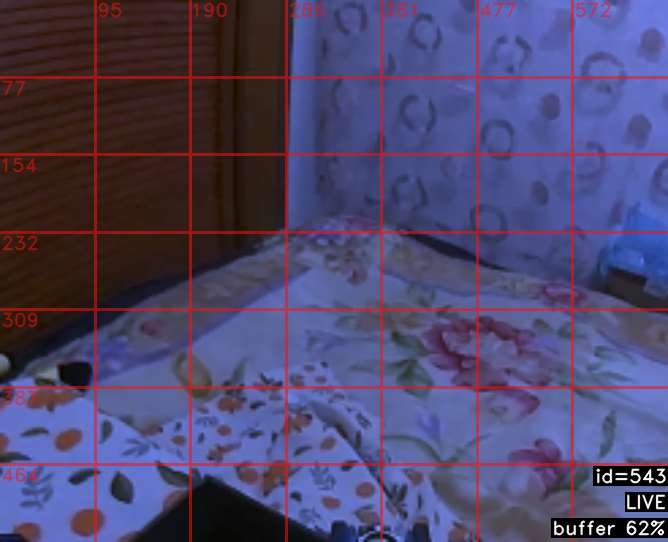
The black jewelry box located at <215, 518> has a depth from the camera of 21.5 centimeters.
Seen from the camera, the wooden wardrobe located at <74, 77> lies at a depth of 87.9 centimeters.
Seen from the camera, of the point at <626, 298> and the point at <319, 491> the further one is the point at <626, 298>.
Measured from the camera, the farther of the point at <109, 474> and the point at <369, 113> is the point at <369, 113>.
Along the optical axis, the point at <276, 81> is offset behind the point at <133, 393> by 135.6 centimeters.
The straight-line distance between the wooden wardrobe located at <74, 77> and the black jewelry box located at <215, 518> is 92.2 centimeters.
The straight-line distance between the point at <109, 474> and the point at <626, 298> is 162.2 centimeters.
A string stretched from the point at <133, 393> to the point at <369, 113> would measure 164.4 centimeters.
